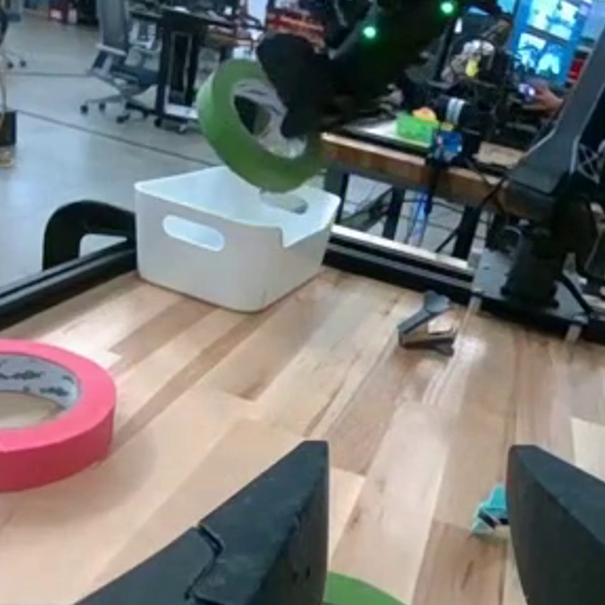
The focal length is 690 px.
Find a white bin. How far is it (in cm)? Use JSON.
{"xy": [230, 239], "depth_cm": 57.8}
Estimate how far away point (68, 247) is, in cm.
64.1
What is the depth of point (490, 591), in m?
0.348
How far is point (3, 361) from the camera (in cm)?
40.6
